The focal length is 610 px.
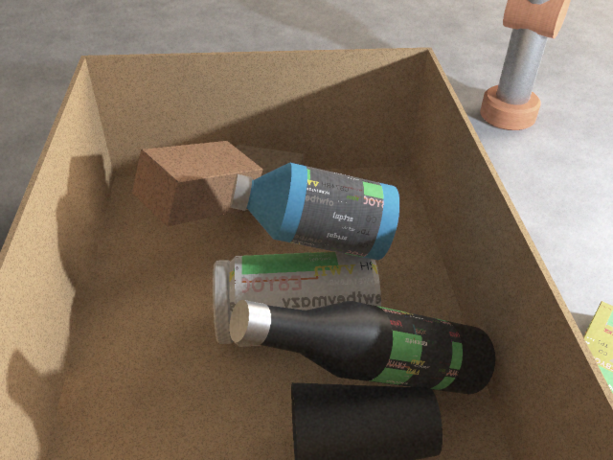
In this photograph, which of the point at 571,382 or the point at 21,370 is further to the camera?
the point at 21,370

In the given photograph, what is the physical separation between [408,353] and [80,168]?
1.299ft

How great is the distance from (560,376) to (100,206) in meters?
0.53

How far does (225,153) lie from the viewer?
0.64 meters

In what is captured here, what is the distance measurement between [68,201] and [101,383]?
0.587 ft

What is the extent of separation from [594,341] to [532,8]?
443 mm

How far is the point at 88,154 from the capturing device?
67.4cm

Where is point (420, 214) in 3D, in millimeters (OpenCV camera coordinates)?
(140, -19, 745)

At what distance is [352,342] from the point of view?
0.45 meters

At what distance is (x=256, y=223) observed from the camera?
727 millimetres

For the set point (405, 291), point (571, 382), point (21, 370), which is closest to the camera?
point (571, 382)

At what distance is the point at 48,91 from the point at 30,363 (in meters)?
0.60

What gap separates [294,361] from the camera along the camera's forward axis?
1.906ft

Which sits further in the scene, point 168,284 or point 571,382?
point 168,284

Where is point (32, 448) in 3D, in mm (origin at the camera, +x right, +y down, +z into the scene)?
(-216, 172, 478)

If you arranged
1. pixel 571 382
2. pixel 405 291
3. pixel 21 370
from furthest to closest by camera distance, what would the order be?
1. pixel 405 291
2. pixel 21 370
3. pixel 571 382

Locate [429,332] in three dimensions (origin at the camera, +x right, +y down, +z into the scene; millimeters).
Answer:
(99, 82, 488)

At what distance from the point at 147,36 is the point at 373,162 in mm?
545

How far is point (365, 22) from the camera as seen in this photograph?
1.17m

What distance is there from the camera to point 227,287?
0.54 meters

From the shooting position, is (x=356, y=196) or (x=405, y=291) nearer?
(x=356, y=196)

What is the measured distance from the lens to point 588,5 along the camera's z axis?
1.25m

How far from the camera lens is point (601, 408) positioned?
0.37 meters
